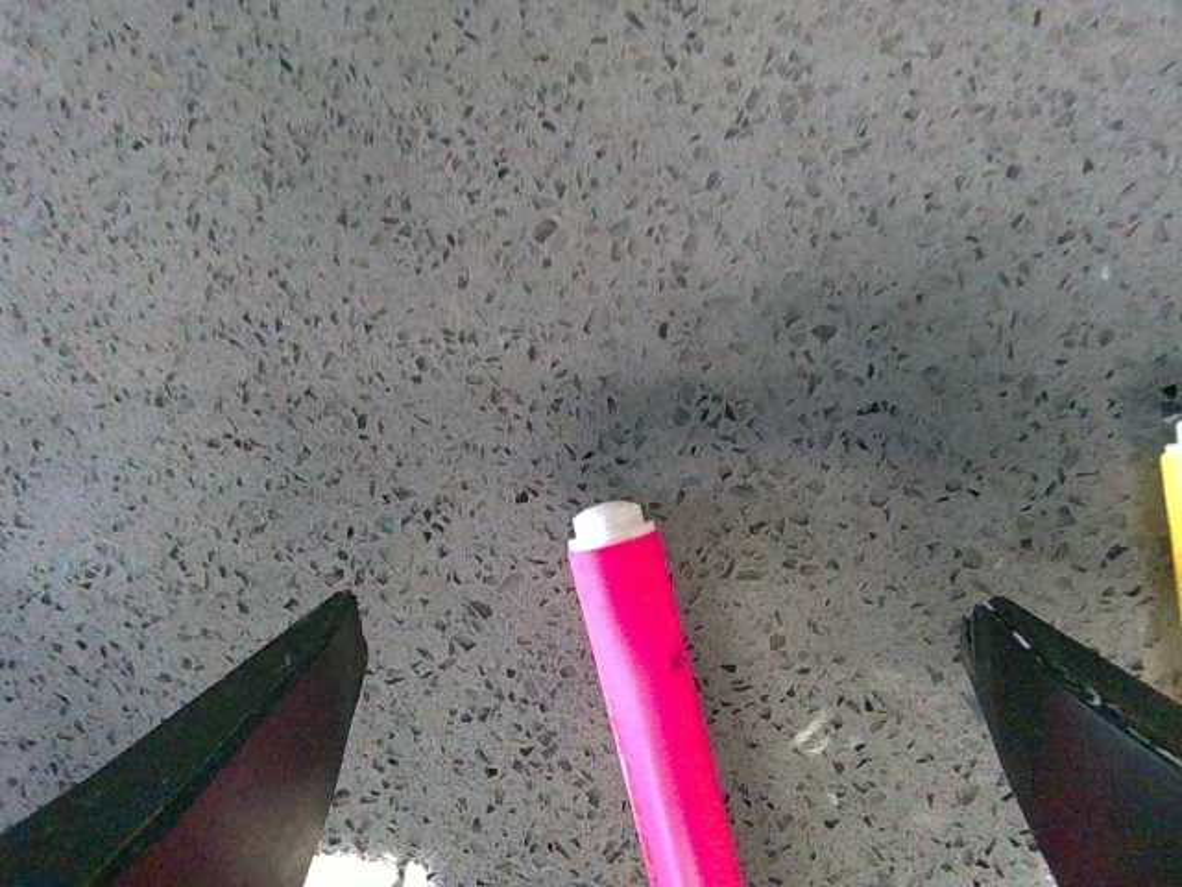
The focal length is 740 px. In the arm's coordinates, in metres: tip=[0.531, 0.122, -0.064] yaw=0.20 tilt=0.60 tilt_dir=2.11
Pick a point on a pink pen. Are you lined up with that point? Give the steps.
Pink pen: pixel (617, 553)
Going straight down, the gripper lands at: (664, 597)
Offset right in the picture ≈ -0.007 m
Offset up in the picture ≈ 0.007 m
Picture right, in the arm's axes = (cos(yaw), sin(yaw)) = (cos(0.20), sin(0.20)) = (0.980, 0.199)
Picture up, in the arm's axes = (-sin(yaw), cos(yaw)) = (-0.199, 0.980)
Move = offset right · picture right + offset up · picture up = -0.007 · (0.980, 0.199) + 0.007 · (-0.199, 0.980) = (-0.008, 0.005) m
New position = tip + move = (0.531, 0.122) + (-0.008, 0.005) = (0.523, 0.127) m
Length of the move = √((-0.008)² + 0.005²) = 0.009 m
Lined up (within 0.02 m)? 0.009 < 0.02, so yes
